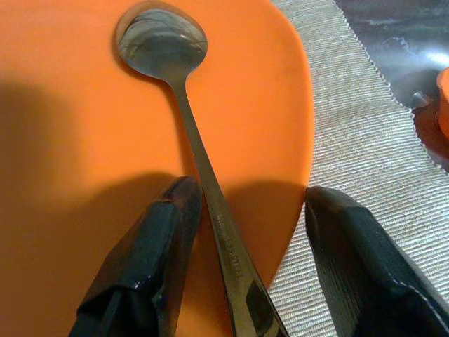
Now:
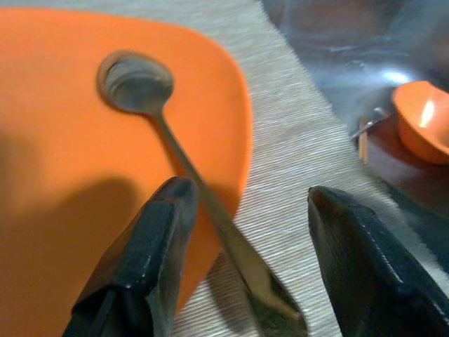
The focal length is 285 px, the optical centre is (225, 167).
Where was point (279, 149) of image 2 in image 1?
[325, 137]
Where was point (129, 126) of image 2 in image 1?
[142, 97]
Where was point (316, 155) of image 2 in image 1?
[371, 147]
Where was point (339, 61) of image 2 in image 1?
[378, 37]
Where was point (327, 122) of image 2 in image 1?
[386, 106]
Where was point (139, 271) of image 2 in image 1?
on the gripper
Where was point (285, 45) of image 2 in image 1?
[333, 8]
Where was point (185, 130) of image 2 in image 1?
[212, 105]
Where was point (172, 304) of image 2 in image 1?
on the gripper
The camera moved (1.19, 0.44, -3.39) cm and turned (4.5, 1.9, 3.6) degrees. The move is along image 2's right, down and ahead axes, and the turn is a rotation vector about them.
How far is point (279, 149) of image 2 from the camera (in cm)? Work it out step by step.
Match in image 1: (325, 137)
Lens distortion: small
Corrected for the turn = (325, 137) rotated by (-4.5, -1.9, -3.6) degrees = (313, 154)
Disparity in x = 313 - 279 = 34 px
Pixels from centre = 313 - 225 = 88 px
Depth = (focal length * move right - pixels from centre * move ahead) / disparity = (285 * 1.19 - 88 * (-3.39)) / 34 = (339.15 - (-298.32)) / 34 = 637.47 / 34 = 18.7 cm
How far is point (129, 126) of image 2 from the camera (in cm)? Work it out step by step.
Match in image 1: (142, 97)
Lens distortion: small
Corrected for the turn = (142, 97) rotated by (-4.5, -1.9, -3.6) degrees = (129, 125)
Disparity in y = 125 - 126 = -1 px, too small to triangulate
Depth by eye ≈ 17.1 cm
